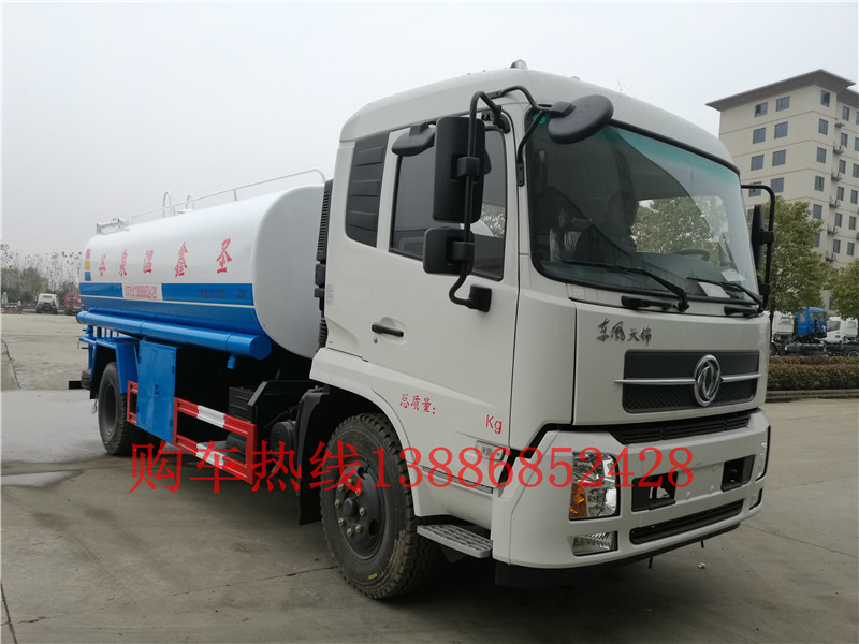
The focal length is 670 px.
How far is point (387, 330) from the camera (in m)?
3.448
